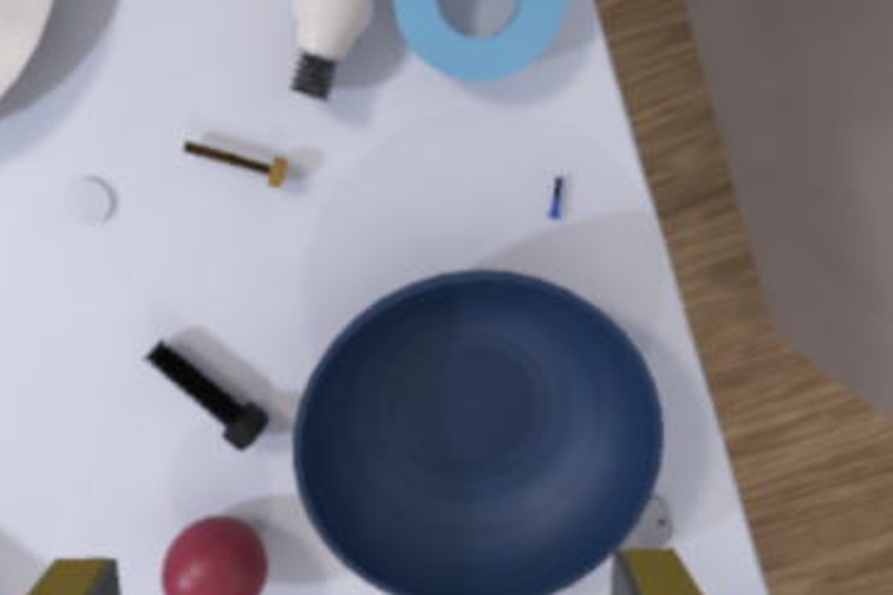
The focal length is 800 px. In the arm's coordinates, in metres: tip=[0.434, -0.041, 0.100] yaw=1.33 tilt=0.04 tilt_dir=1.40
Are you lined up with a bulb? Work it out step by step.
Bulb: pixel (328, 23)
Where the gripper would land: (376, 266)
Gap right in the image ≈ -0.014 m
Gap up in the image ≈ 0.095 m
Image right, in the arm's axes = (cos(yaw), sin(yaw)) = (cos(1.33), sin(1.33)) = (0.238, 0.971)
Image up, in the arm's axes = (-sin(yaw), cos(yaw)) = (-0.971, 0.238)
Move = gap right × image right + gap up × image up = -0.014 × (0.238, 0.971) + 0.095 × (-0.971, 0.238) = (-0.096, 0.009) m
Goal = tip + move = (0.434, -0.041) + (-0.096, 0.009) = (0.338, -0.032) m
Length of the move = √((-0.096)² + 0.009²) = 0.096 m
Lined up (within 0.02 m)? 0.096 ≥ 0.02, so no
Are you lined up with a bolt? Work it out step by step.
Bolt: pixel (240, 162)
Where the gripper would land: (376, 266)
Gap right in the image ≈ -0.051 m
Gap up in the image ≈ 0.045 m
Image right, in the arm's axes = (cos(yaw), sin(yaw)) = (cos(1.33), sin(1.33)) = (0.238, 0.971)
Image up, in the arm's axes = (-sin(yaw), cos(yaw)) = (-0.971, 0.238)
Move = gap right × image right + gap up × image up = -0.051 × (0.238, 0.971) + 0.045 × (-0.971, 0.238) = (-0.056, -0.039) m
Goal = tip + move = (0.434, -0.041) + (-0.056, -0.039) = (0.378, -0.080) m
Length of the move = √((-0.056)² + (-0.039)²) = 0.068 m
Lined up (within 0.02 m)? 0.068 ≥ 0.02, so no
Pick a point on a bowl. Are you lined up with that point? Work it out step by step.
Bowl: pixel (476, 442)
Where the gripper would land: (376, 266)
Gap right in the image ≈ 0.041 m
Gap up in the image ≈ -0.079 m
Image right, in the arm's axes = (cos(yaw), sin(yaw)) = (cos(1.33), sin(1.33)) = (0.238, 0.971)
Image up, in the arm's axes = (-sin(yaw), cos(yaw)) = (-0.971, 0.238)
Move = gap right × image right + gap up × image up = 0.041 × (0.238, 0.971) + (-0.079) × (-0.971, 0.238) = (0.086, 0.021) m
Goal = tip + move = (0.434, -0.041) + (0.086, 0.021) = (0.520, -0.020) m
Length of the move = √(0.086² + 0.021²) = 0.089 m
Lined up (within 0.02 m)? 0.089 ≥ 0.02, so no
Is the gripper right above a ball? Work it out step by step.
Ball: pixel (213, 571)
Where the gripper would land: (376, 266)
Gap right in the image ≈ -0.065 m
Gap up in the image ≈ -0.111 m
Image right, in the arm's axes = (cos(yaw), sin(yaw)) = (cos(1.33), sin(1.33)) = (0.238, 0.971)
Image up, in the arm's axes = (-sin(yaw), cos(yaw)) = (-0.971, 0.238)
Move = gap right × image right + gap up × image up = -0.065 × (0.238, 0.971) + (-0.111) × (-0.971, 0.238) = (0.092, -0.090) m
Goal = tip + move = (0.434, -0.041) + (0.092, -0.090) = (0.526, -0.131) m
Length of the move = √(0.092² + (-0.090)²) = 0.129 m
Lined up (within 0.02 m)? 0.129 ≥ 0.02, so no
